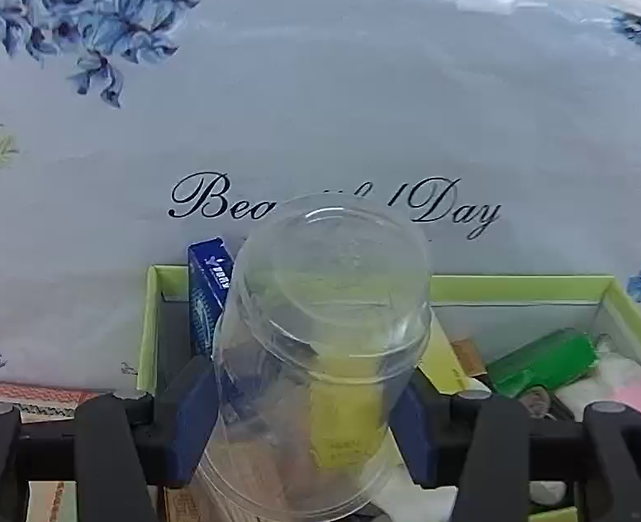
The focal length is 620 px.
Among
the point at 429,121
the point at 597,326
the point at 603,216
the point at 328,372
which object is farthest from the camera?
the point at 597,326

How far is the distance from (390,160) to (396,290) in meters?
0.17

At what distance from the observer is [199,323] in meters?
0.30

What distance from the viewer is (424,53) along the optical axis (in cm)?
27.2

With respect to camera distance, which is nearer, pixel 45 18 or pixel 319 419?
pixel 319 419

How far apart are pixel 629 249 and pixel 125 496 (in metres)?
0.36

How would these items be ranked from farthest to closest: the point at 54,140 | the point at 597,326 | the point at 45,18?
the point at 597,326 > the point at 54,140 > the point at 45,18

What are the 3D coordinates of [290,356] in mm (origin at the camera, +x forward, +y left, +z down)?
(131, 6, 20)

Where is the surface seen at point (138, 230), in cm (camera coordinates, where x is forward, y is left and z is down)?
(30.1, 9.2, -1.5)

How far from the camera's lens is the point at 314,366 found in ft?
0.43

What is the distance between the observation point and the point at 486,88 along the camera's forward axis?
0.29 meters

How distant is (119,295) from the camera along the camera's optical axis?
12.68 inches

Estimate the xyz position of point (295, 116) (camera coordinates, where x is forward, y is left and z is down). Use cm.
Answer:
(28.0, 1.2, -6.7)

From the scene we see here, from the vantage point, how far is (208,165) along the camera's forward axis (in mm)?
287

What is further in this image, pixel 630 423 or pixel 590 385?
pixel 590 385

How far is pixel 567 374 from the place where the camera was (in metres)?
0.31

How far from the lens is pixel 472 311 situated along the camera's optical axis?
353 mm

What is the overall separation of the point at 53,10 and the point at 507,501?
256 mm

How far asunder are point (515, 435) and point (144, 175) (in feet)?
0.77

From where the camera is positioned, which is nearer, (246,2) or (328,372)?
(328,372)

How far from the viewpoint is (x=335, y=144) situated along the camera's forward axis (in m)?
0.29

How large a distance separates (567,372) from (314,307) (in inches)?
9.07

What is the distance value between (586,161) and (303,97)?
0.16 meters
